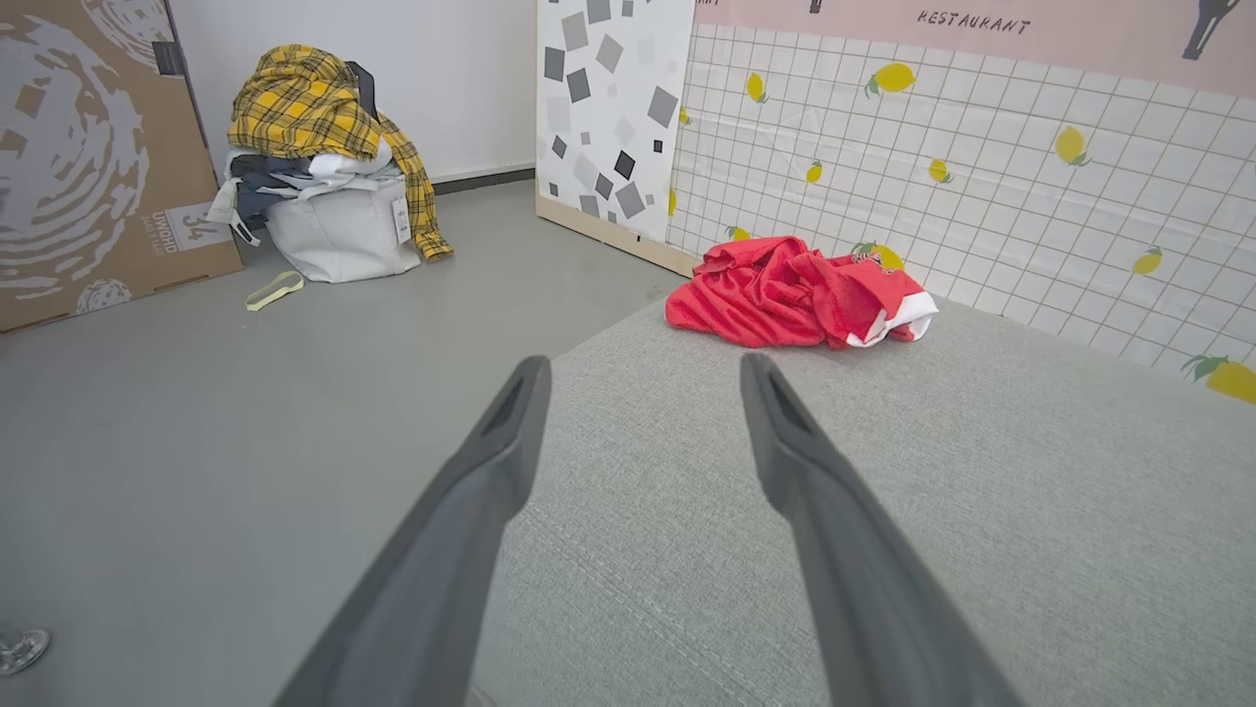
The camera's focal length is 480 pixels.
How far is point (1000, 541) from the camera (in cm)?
25.7
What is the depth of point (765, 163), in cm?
110.2
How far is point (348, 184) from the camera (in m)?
1.049
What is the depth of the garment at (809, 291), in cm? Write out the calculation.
True size ≈ 21.2 cm
Edges: (676, 290), (927, 293)
Size in the image = √((927 - 676)² + (293 - 290)²) = 251 px
Distance = focal length × true size / size in the image = 480 × 21.2 / 251 = 40.5 cm
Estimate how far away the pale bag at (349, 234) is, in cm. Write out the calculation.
True size ≈ 31.3 cm
Edges: (279, 249), (408, 223)
Size in the image = √((408 - 279)² + (249 - 223)²) = 132 px
Distance = focal length × true size / size in the image = 480 × 31.3 / 132 = 113.8 cm
